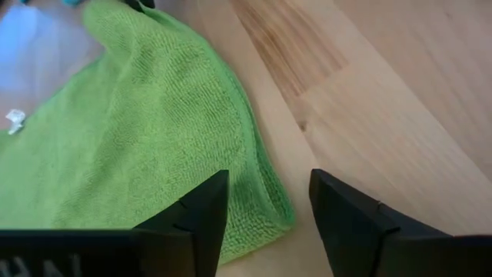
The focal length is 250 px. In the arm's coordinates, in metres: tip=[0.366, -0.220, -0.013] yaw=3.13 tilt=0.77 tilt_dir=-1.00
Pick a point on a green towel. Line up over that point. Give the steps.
Green towel: pixel (144, 125)
Where the gripper would land: (276, 185)
Gap right in the image ~ -0.085 m
Gap up in the image ~ 0.041 m
Image right, in the arm's axes = (cos(yaw), sin(yaw)) = (cos(3.13), sin(3.13)) = (-1.000, 0.012)
Image up, in the arm's axes = (-sin(yaw), cos(yaw)) = (-0.012, -1.000)
Move = gap right * image right + gap up * image up = -0.085 * (-1.000, 0.012) + 0.041 * (-0.012, -1.000) = (0.085, -0.042) m
New position = tip + move = (0.366, -0.220) + (0.085, -0.042) = (0.451, -0.262) m
Length of the move = sqrt(0.085**2 + (-0.042)**2) = 0.095 m
Lined up to begin with (within 0.02 m)? 0.095 >= 0.02, so no
